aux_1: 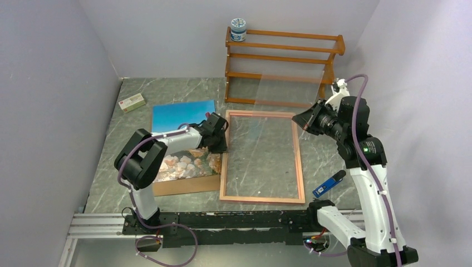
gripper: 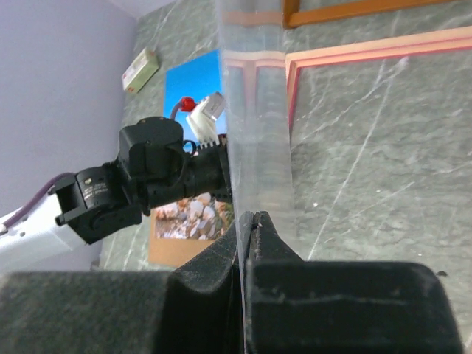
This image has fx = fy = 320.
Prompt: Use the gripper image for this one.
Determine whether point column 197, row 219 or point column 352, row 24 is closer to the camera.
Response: point column 352, row 24

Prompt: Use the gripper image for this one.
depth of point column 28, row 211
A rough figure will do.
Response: about 390 mm

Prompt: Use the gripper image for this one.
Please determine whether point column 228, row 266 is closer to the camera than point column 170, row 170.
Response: yes

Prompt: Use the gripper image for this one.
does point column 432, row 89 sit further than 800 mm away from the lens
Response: no

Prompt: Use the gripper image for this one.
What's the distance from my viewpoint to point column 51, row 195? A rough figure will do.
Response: about 397 mm

